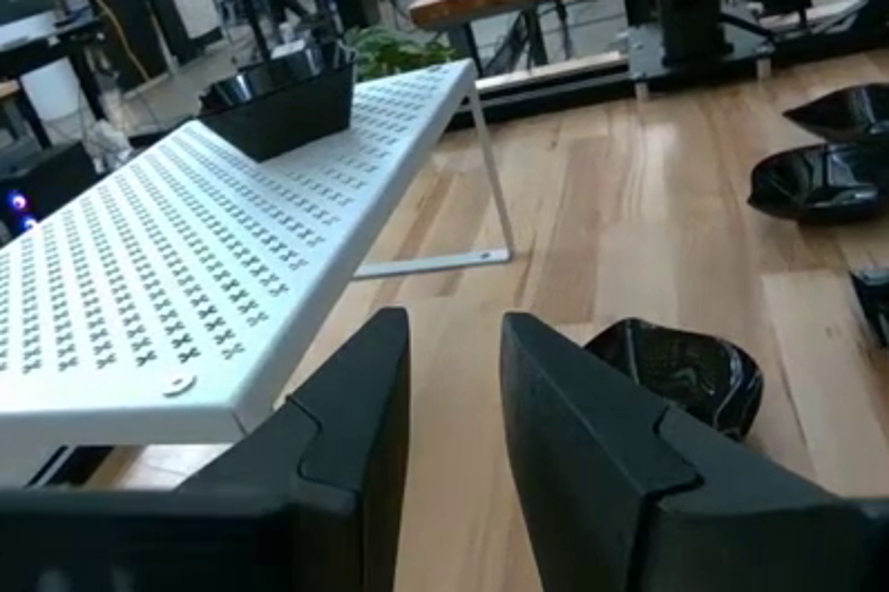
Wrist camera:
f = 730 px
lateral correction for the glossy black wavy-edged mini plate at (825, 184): right
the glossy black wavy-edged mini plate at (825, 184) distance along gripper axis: 31.2 cm
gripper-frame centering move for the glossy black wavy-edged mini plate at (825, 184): right 24.0 cm, then down 6.8 cm
